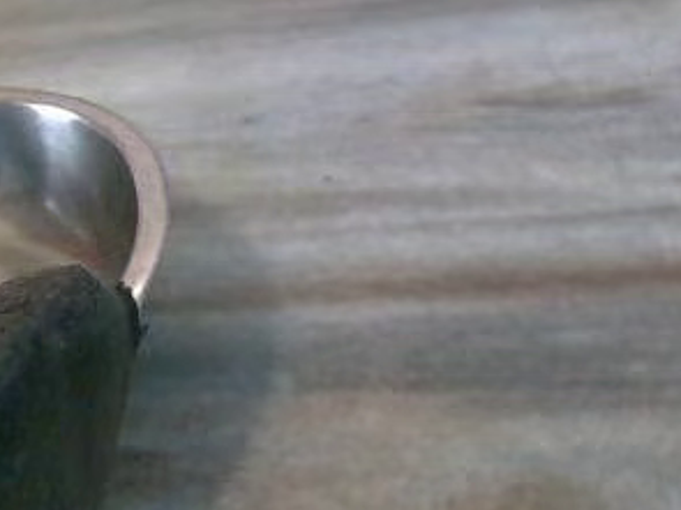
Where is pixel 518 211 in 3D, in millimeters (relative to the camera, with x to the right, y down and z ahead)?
(38, -9, 197)

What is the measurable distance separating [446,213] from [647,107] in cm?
6.0

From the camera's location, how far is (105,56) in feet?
1.001

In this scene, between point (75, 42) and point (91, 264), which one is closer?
point (91, 264)

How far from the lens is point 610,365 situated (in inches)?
6.15

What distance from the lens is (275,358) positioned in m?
0.174

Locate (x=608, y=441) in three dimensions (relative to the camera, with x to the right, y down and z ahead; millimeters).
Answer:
(42, 29, 143)

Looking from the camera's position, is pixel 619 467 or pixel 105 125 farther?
pixel 105 125

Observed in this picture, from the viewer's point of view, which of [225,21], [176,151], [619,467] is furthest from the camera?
[225,21]

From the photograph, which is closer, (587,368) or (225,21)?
(587,368)

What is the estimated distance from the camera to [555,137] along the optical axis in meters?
0.216

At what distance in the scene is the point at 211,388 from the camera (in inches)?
6.73

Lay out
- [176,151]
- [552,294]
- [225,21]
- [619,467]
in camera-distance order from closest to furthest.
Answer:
[619,467]
[552,294]
[176,151]
[225,21]

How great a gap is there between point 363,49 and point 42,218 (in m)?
0.113

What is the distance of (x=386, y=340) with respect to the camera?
0.172 meters

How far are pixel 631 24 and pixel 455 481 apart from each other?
0.529 feet

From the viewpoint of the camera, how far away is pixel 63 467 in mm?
78

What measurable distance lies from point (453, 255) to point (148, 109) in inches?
4.60

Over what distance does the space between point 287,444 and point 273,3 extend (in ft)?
0.642

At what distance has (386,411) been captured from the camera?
0.519 feet

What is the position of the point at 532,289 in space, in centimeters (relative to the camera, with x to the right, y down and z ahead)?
(3.6, 0.7, 17.6)

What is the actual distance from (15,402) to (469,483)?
0.088 m

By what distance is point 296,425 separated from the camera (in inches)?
6.28
